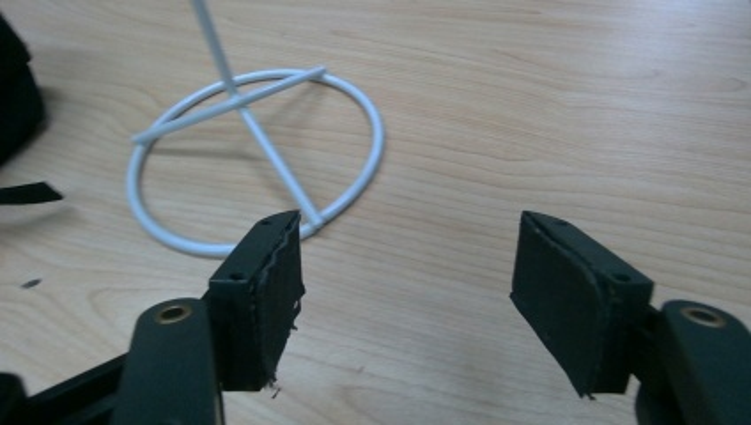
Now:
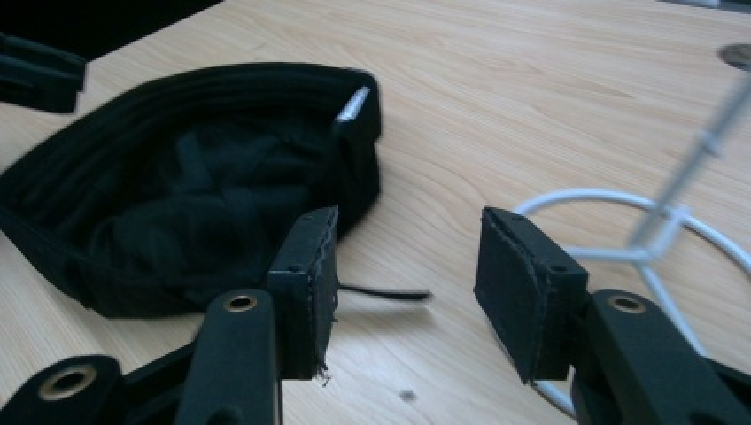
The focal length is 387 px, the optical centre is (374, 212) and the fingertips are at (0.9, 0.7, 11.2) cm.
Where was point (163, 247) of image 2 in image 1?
out of view
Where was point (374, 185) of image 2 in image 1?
[36, 114]
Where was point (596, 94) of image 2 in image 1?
out of view
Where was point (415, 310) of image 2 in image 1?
[59, 211]
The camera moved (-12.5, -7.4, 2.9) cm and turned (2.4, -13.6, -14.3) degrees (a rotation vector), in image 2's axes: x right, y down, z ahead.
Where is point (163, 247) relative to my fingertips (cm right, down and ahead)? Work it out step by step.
Same point in image 1: out of view, so can't triangulate
Estimated depth ≈ 20.3 cm
Right of the camera = (x - centre x) · depth / focal length = (163 - 374) · 20.3 / 387 = -11.1 cm
Down from the camera = (y - centre y) · depth / focal length = (247 - 212) · 20.3 / 387 = 1.8 cm
From the fingertips = (right, down, depth) - fingertips = (-11.1, 1.8, 20.3) - (0.9, 0.7, 11.2) = (-12.0, 1.1, 9.1) cm
Between the fingers? no
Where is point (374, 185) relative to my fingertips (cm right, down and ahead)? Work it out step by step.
Same point in image 1: (36, 114)
Lens distortion: small
Without the rotation = (36, 114) rotated by (-2.4, 13.6, 14.3) degrees = (200, 86)
Disparity in x = 200 - 374 = -174 px
Pixels from centre = 200 - 374 = -174 px
Depth = (focal length · move right - pixels from centre · move ahead) / disparity = (387 · (-12.5) - (-174) · 2.9) / (-174) = (-4837.5 - (-504.6)) / (-174) = -4332.9 / (-174) = 24.9 cm
Right of the camera = (x - centre x) · depth / focal length = (374 - 374) · 24.9 / 387 = 0.0 cm
Down from the camera = (y - centre y) · depth / focal length = (185 - 212) · 24.9 / 387 = -1.7 cm
From the fingertips = (right, down, depth) - fingertips = (0.0, -1.7, 24.9) - (0.9, 0.7, 11.2) = (-0.9, -2.4, 13.7) cm
Between the fingers? no
